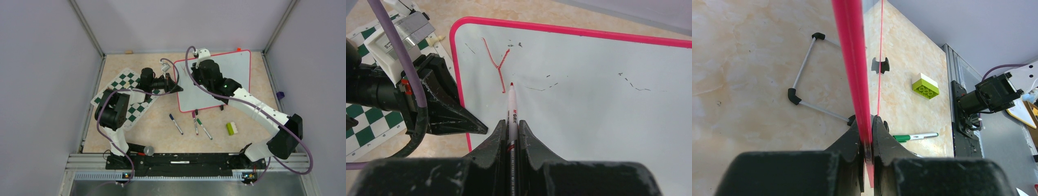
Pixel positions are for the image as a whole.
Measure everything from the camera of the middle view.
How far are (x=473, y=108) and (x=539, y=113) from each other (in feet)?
0.302

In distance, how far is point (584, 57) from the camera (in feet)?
0.594

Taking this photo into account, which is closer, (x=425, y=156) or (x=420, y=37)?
(x=420, y=37)

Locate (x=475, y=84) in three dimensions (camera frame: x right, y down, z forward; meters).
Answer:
(-0.055, -0.018, 0.223)

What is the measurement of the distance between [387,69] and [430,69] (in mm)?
49

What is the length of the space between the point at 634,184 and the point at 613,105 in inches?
7.82

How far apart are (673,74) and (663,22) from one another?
395 millimetres

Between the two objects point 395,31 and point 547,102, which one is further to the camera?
point 547,102

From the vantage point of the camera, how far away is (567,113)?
22.5 centimetres

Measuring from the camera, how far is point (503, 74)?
20.8 cm

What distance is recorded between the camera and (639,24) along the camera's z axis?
0.454 meters

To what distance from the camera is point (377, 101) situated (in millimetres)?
217

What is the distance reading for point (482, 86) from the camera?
22.3 cm

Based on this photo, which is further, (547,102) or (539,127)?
(539,127)

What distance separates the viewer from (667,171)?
0.257m

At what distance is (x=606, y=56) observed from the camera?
0.177 metres

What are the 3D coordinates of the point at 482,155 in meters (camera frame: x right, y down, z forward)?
(-0.015, 0.023, 0.072)
